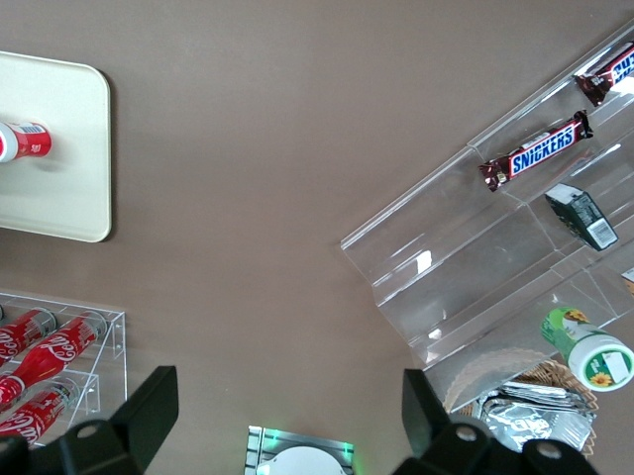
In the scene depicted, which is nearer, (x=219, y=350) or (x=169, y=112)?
(x=169, y=112)

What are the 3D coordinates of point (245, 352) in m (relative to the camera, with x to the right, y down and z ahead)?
(-0.133, 0.203, 0.673)

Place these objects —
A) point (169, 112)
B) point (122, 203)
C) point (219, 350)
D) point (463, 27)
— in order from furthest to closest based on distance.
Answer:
1. point (219, 350)
2. point (122, 203)
3. point (169, 112)
4. point (463, 27)

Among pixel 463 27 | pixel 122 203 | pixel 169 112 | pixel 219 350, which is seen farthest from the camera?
pixel 219 350

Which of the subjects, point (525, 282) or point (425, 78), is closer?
point (425, 78)

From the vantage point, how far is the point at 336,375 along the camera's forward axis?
2.207 ft

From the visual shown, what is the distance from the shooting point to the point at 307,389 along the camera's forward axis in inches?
27.01

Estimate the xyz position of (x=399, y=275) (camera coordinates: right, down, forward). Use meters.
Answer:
(0.117, 0.063, 0.600)

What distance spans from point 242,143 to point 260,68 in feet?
0.342

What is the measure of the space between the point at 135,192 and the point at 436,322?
505 mm

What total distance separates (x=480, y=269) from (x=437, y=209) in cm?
11.9

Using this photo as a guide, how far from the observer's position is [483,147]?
0.538 m

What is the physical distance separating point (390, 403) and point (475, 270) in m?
0.282

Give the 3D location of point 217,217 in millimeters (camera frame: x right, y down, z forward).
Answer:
(-161, -27, 600)

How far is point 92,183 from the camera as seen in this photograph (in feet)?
1.961

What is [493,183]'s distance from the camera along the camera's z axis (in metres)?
0.507

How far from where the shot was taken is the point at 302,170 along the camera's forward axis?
57.0 cm

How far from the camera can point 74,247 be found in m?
0.636

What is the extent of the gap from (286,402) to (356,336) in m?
0.183

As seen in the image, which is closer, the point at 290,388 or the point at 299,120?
the point at 299,120

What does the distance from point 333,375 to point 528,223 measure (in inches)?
15.53

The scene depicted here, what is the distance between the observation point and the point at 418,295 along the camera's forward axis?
2.003ft

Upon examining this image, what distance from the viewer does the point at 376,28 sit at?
1.666ft
